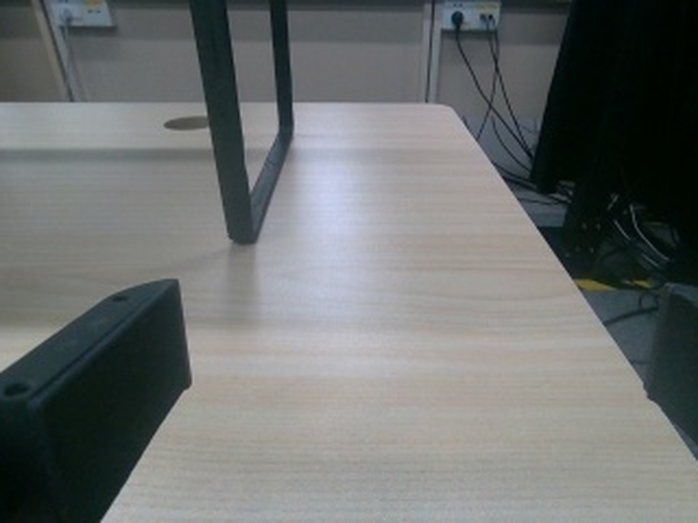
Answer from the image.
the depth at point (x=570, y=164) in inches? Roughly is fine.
About 52 in.
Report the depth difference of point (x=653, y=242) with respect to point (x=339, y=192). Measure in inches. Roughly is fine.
Close to 41 in.
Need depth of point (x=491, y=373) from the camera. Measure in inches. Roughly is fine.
Roughly 7 in.
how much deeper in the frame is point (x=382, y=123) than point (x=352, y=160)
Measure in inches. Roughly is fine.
That's about 4 in.
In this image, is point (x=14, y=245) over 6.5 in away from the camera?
yes
